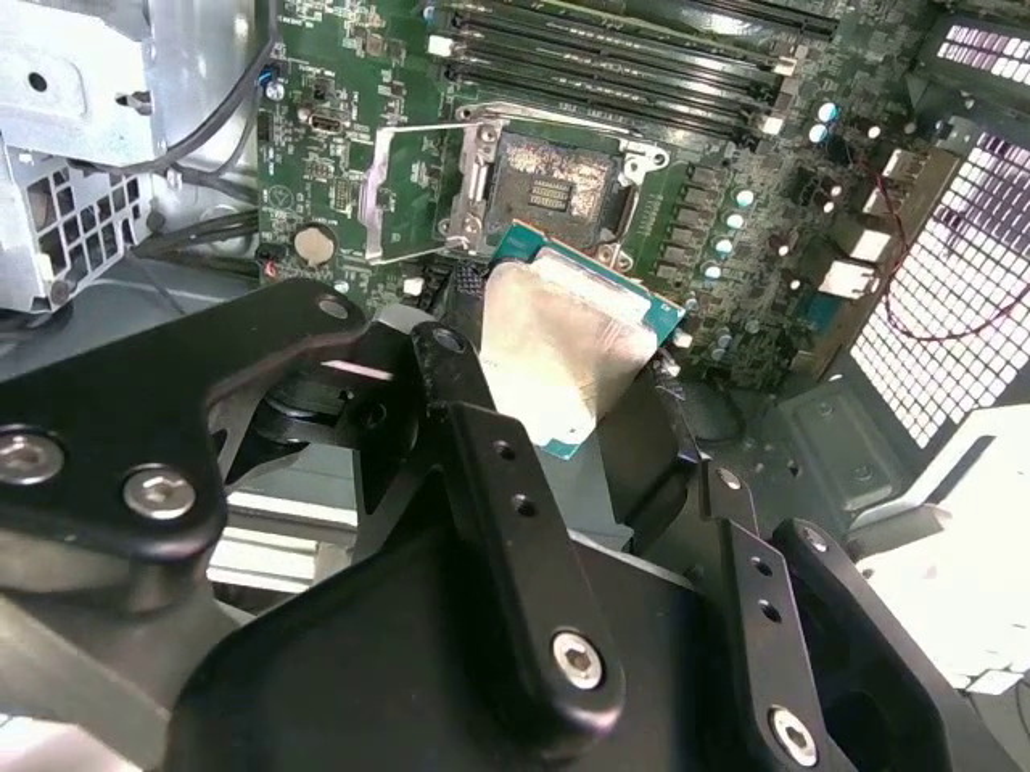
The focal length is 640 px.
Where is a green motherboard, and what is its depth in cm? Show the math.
Position in the image: (520, 108)
Opposite edges: (263, 194), (869, 194)
Size in pixels = 869 − 263 = 606 px
True size ≈ 29.6 cm
Distance from the camera = focal length × true size ÷ size in pixels = 640 × 29.6 ÷ 606 = 31.3 cm
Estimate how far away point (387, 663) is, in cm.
6.1
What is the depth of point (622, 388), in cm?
15.2
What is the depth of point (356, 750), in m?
0.053
